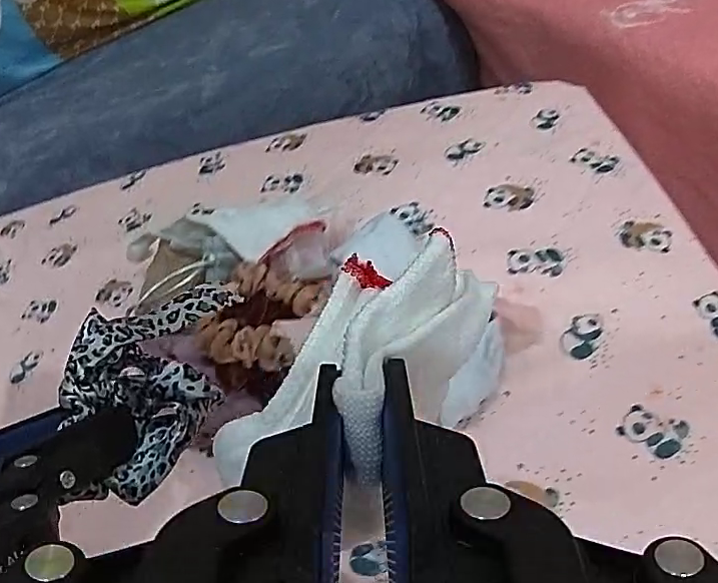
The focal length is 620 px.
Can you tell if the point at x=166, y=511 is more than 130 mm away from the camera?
yes

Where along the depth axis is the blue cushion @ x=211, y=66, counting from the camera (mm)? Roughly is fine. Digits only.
736

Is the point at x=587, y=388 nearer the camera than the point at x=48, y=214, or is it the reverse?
point at x=587, y=388

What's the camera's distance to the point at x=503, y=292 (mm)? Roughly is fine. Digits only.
363

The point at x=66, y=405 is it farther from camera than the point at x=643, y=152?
no

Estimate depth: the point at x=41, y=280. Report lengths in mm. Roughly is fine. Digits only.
484

